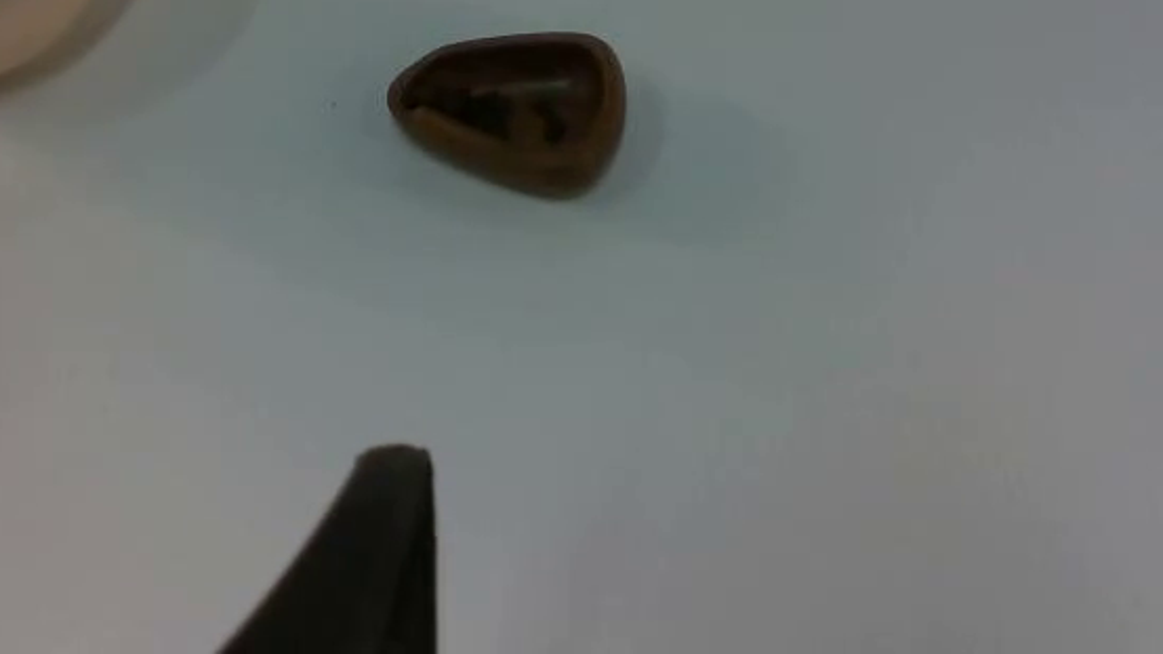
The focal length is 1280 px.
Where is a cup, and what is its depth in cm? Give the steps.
Pixel: (509, 110)
Opposite edges: (394, 116), (625, 116)
Size in pixels = 625 - 394 = 231 px
Physical size ~ 9.1 cm
Distance = focal length * physical size / size in pixels = 1280 * 9.1 / 231 = 50.4 cm
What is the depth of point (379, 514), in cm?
10.1
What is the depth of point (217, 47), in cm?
55.7
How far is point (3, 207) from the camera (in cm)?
50.4
